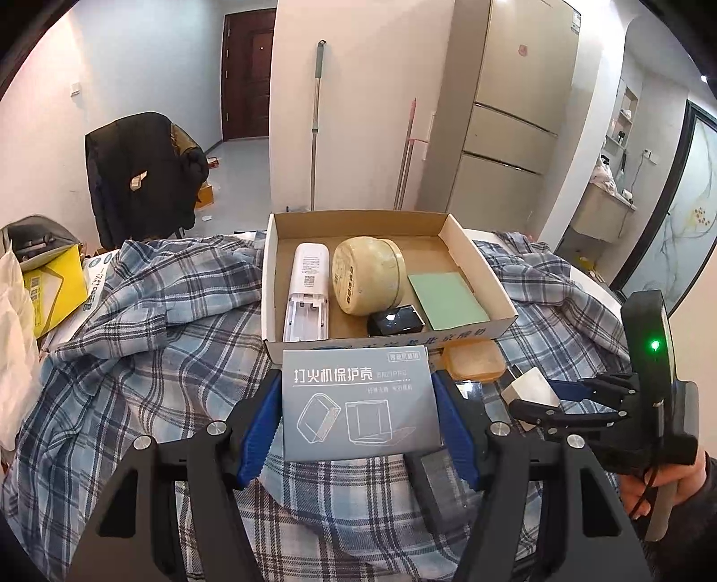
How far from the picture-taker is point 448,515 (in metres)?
0.15

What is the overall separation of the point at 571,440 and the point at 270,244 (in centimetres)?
29.2

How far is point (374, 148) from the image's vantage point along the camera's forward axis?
4.695ft

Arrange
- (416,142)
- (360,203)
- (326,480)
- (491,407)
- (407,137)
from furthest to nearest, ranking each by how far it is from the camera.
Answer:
(360,203) > (416,142) > (407,137) > (491,407) > (326,480)

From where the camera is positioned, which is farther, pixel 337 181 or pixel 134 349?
pixel 337 181

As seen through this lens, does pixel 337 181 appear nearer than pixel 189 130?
Yes

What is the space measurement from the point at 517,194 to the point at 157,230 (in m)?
1.86

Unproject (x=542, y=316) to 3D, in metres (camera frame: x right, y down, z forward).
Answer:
(0.244, 0.019, 0.305)

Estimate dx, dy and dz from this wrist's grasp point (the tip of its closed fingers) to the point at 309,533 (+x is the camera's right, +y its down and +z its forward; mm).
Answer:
(-32, 120, 3)

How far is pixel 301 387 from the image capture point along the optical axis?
10.5 cm

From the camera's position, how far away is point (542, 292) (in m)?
0.32

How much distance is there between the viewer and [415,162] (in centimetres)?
152.1

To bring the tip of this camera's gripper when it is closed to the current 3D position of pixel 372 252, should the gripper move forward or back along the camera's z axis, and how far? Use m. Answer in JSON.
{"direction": "forward", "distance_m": 0.098}

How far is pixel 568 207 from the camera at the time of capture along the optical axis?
4.324ft

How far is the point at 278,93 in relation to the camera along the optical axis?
1132mm

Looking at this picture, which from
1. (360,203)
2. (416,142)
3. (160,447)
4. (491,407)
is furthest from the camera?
(360,203)

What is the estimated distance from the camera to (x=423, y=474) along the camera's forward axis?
160 millimetres

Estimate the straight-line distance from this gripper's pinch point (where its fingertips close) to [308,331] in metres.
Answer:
0.12

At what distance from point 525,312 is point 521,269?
0.07 metres

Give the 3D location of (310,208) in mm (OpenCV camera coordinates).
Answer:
(-297, -588, 1648)

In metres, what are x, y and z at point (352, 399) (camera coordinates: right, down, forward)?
(-0.002, 0.038, 0.104)

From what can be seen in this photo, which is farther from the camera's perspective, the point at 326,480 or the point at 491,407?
the point at 491,407

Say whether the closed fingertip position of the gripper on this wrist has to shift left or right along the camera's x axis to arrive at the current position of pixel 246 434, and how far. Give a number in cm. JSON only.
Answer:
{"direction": "left", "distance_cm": 3.4}

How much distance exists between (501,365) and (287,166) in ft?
5.26

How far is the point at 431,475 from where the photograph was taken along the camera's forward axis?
17.2cm

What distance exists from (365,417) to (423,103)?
167.9 centimetres
